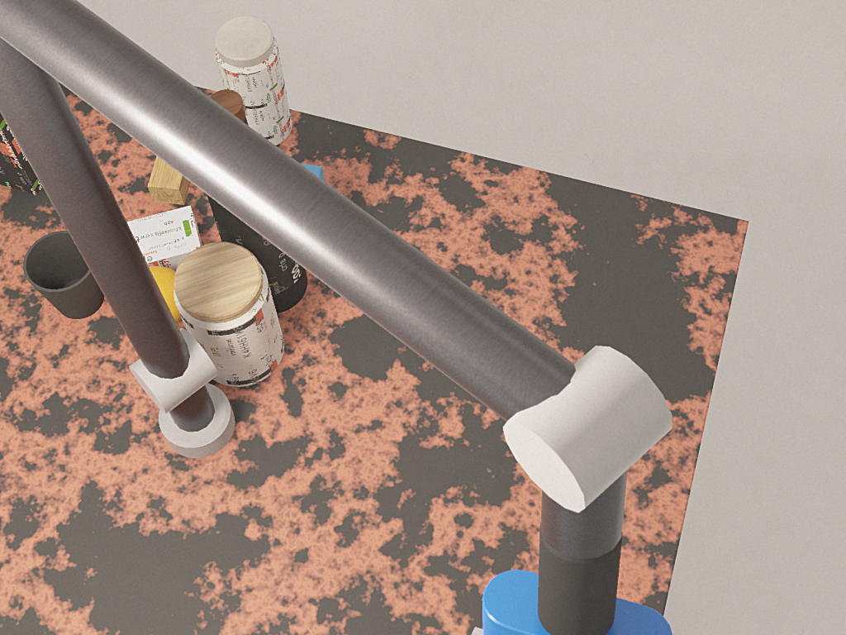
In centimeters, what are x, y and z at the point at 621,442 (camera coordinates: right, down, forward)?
(9.0, 5.7, 51.8)

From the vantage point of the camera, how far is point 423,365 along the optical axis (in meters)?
1.181

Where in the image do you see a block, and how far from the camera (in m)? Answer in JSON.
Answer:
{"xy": [167, 184], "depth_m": 1.258}

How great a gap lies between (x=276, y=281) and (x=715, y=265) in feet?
1.541

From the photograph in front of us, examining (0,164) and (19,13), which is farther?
(0,164)

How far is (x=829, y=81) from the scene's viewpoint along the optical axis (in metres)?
2.328

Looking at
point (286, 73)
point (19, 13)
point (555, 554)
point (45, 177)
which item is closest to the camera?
point (555, 554)

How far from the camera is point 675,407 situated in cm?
115.4

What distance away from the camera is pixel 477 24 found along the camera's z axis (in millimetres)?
2418

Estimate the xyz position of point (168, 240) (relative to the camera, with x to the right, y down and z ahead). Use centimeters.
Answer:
(-27.1, -8.2, 121.8)

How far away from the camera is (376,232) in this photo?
561mm

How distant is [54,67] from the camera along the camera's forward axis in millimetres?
611

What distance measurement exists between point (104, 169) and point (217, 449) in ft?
1.257

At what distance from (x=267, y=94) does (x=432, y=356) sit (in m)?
0.755

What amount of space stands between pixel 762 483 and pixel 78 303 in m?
1.220

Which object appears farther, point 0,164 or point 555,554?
point 0,164

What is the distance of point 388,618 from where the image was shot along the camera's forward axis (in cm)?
105.7

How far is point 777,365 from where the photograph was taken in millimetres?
2023
